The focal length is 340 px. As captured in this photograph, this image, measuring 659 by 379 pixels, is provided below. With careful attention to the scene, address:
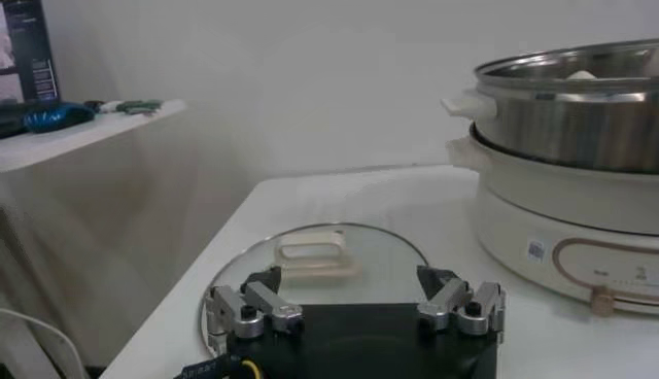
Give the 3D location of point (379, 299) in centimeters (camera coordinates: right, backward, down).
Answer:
(5.3, -38.4, 12.1)

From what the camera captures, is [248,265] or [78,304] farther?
[78,304]

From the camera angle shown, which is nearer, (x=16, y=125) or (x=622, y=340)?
(x=622, y=340)

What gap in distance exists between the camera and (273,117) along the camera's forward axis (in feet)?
2.409

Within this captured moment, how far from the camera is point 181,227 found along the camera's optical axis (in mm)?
889

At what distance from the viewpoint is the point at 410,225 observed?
0.523 meters

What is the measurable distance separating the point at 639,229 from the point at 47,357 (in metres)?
1.200

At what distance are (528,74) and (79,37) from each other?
34.30 inches

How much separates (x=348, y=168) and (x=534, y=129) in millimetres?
481

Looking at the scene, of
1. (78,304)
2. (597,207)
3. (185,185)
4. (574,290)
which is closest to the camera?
(597,207)

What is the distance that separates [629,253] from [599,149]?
98 mm

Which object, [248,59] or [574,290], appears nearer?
[574,290]

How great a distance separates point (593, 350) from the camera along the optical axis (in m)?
0.292

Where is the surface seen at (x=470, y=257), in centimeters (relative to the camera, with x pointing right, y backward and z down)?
(17.5, -42.9, 8.3)

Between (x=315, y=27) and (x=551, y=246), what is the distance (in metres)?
0.547

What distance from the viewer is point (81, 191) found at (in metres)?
0.883

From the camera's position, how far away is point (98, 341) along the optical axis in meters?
1.142

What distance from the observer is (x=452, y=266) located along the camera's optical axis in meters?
0.419

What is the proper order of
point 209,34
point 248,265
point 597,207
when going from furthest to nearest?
point 209,34 > point 248,265 > point 597,207

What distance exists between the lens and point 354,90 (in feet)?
2.251

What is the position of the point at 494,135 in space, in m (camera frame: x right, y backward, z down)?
(0.169, -0.352, -0.060)

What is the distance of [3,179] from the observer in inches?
35.53

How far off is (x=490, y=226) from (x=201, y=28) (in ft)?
2.124
